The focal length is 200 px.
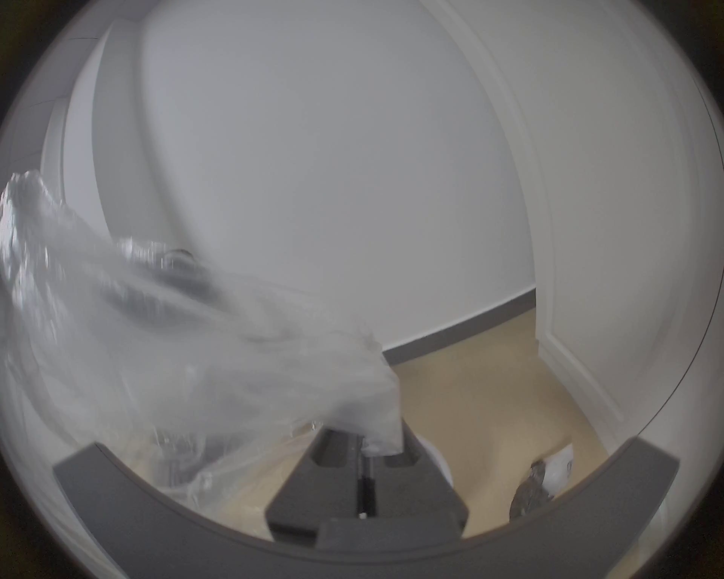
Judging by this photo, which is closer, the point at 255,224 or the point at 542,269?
the point at 542,269

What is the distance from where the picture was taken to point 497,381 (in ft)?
1.62

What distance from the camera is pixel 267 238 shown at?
1.959 ft

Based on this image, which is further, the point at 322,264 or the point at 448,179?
the point at 322,264

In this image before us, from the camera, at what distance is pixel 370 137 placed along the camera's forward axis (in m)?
0.46

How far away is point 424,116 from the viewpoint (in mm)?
419

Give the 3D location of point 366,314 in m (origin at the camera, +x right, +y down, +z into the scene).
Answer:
(0.014, 0.085, 0.689)

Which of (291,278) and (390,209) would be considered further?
(291,278)

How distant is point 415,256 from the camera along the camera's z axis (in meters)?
0.59

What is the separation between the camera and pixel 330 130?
456 millimetres

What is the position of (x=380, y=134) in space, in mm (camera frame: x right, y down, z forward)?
(50, -440, 453)

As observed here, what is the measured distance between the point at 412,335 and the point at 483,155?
25.64 inches

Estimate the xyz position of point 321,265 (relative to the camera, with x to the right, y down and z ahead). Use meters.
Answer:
(-0.136, -0.083, 0.625)

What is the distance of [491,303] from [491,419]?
15.89 inches

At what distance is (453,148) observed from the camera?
1.479 feet

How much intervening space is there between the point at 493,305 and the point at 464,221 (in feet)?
1.12

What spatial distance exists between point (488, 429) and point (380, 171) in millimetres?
768

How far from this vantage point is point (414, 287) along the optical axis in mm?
636

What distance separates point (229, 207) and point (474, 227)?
0.81 m

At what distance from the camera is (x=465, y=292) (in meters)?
0.63

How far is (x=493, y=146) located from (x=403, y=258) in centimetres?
45.5
